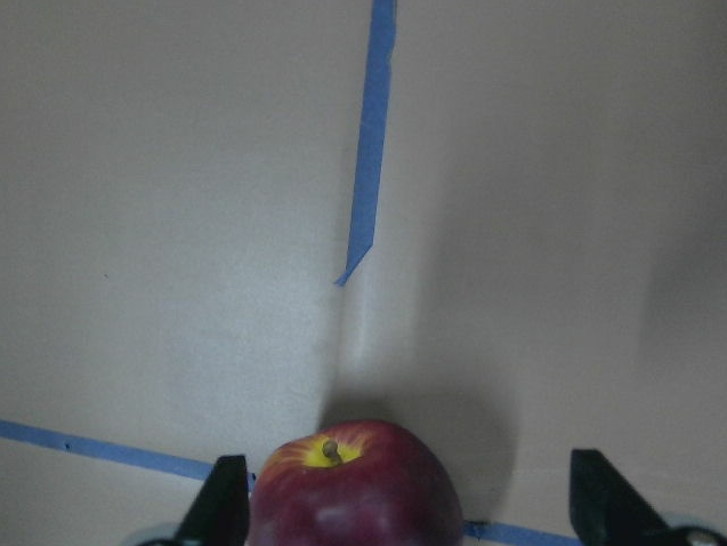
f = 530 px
Operator: What's the distance from my viewpoint to the point at (350, 263)? [m] Round it.
Robot: 0.22 m.
Operator: I want to know how far the point at (500, 527) is from the camera. [m] Round it.
Robot: 0.23 m.
Operator: How far off is the point at (447, 401) from the point at (500, 527)? [m] Round it.
Robot: 0.06 m.
Operator: Compute the depth of the point at (285, 21) in camera coordinates. [m] Round it.
Robot: 0.20 m.
Operator: Quick one: the point at (552, 336) nearer the lens than the point at (71, 231)? (Y/N)
Robot: Y.
Operator: How far back from the lens is the point at (447, 401)? [m] Round it.
Robot: 0.22 m.
Operator: Find the depth of the point at (285, 311). [m] Round it.
Robot: 0.23 m.
